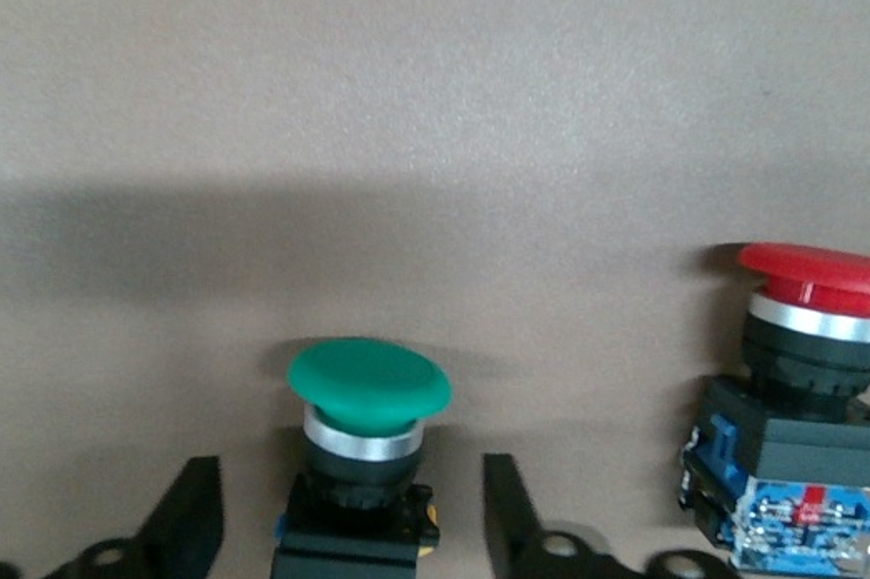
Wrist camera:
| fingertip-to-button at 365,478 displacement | right: 0.4 centimeters / up: 1.1 centimeters / back: 1.9 centimeters |
